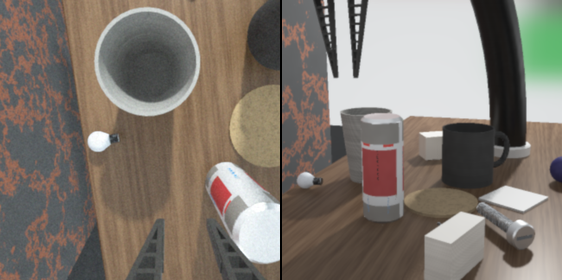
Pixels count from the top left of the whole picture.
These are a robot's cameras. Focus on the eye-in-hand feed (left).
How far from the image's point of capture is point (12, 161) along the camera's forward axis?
2.114 feet

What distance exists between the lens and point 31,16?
812 mm

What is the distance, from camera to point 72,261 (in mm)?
931

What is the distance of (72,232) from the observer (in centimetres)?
95.7

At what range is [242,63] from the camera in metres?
0.298

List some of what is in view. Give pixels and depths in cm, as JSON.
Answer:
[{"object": "can", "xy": [251, 214], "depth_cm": 19.1}, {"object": "bulb", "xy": [101, 140], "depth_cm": 30.6}, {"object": "coaster", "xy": [271, 125], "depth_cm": 30.4}, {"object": "cup", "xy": [147, 62], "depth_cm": 30.4}]

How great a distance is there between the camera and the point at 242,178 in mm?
250

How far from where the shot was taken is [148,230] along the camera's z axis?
0.345 m

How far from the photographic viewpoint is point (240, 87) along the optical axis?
0.995 feet
